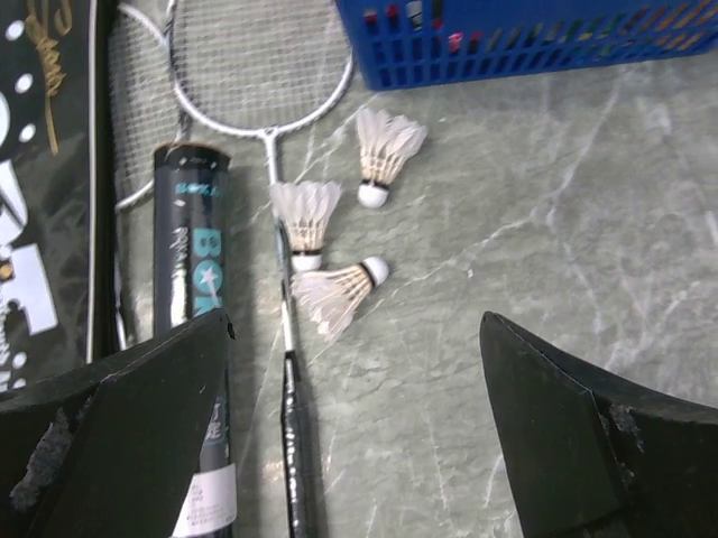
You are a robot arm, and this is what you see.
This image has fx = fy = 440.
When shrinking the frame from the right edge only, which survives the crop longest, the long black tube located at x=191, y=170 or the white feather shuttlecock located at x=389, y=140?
The long black tube.
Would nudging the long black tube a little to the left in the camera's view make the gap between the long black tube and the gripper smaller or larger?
Larger.
